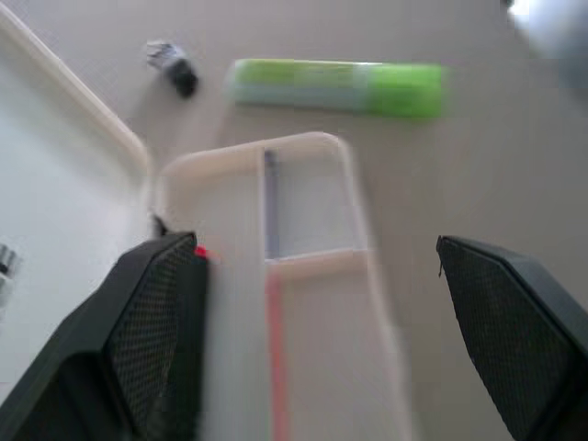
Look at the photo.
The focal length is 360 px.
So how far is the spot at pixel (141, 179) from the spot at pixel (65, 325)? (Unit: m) 0.154 m
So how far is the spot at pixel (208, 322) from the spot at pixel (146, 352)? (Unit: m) 0.084 m
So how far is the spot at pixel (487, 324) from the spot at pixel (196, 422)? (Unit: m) 0.107 m
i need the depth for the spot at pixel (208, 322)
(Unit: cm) 15.0 cm
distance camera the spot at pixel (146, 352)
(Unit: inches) 2.7 in
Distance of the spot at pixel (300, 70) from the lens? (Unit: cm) 20.8 cm
